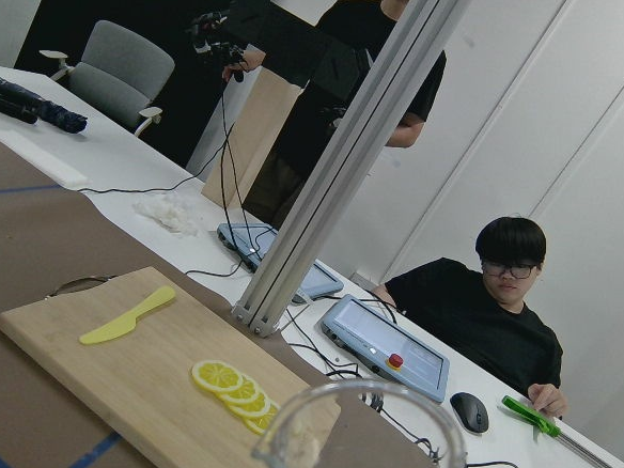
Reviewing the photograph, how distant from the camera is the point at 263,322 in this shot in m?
0.706

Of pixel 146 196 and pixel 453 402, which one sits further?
pixel 146 196

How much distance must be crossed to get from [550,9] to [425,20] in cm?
203.9

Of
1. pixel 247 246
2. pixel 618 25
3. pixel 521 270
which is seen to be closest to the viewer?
pixel 247 246

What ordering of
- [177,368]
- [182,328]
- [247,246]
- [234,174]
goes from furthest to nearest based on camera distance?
[234,174] → [247,246] → [182,328] → [177,368]

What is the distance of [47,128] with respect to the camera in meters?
1.263

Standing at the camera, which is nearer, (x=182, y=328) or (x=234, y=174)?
(x=182, y=328)

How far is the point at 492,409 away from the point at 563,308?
4.971 feet

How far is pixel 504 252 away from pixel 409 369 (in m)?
0.608

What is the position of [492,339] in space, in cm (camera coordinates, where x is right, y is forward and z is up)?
(53.7, 146.7, -31.4)

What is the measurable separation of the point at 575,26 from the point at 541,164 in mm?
622

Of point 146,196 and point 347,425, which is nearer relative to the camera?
point 347,425

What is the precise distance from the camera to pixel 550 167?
2319 mm

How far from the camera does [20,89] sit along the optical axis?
1259mm

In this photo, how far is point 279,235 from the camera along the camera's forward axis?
678 millimetres

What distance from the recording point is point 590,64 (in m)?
2.209

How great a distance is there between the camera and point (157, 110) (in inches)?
97.95

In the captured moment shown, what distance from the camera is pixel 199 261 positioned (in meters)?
1.058

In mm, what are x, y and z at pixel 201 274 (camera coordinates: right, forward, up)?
(-227, 1017, -82)

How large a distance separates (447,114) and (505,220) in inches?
40.40

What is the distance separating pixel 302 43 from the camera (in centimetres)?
126.4

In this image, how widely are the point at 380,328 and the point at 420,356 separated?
0.356 feet

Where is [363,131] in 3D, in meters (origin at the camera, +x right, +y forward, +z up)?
(0.065, 0.623, 0.129)
